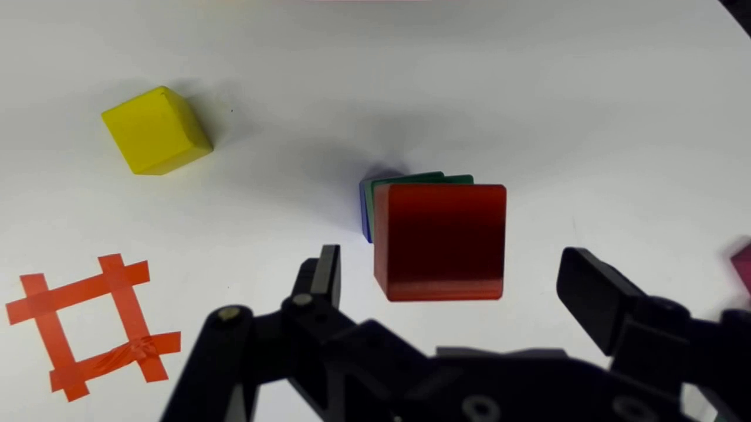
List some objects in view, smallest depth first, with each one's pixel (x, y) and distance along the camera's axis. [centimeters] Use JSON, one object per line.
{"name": "yellow cube", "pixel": [156, 131], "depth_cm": 30.2}
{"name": "red tape", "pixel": [41, 304], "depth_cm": 35.1}

